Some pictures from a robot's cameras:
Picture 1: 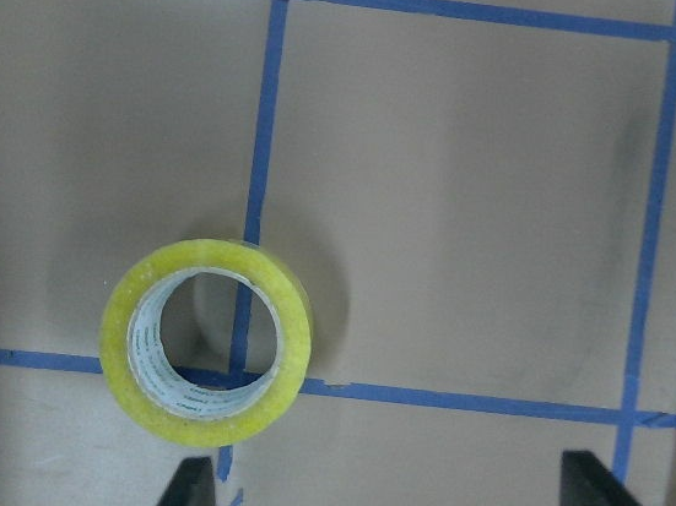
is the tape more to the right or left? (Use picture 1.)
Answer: left
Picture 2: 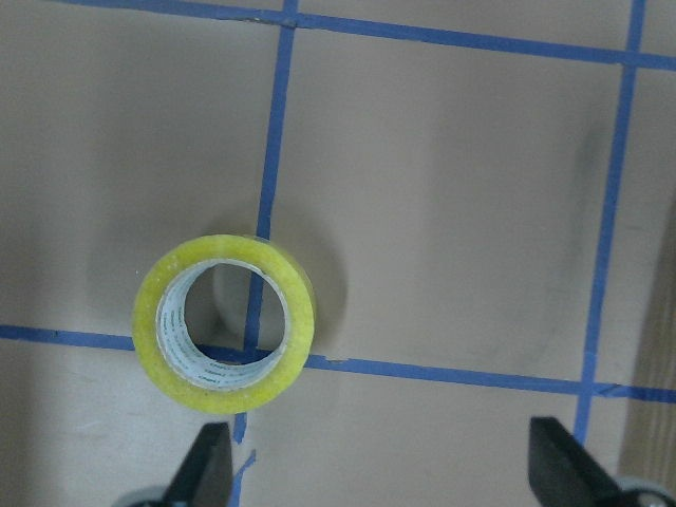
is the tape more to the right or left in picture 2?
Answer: left
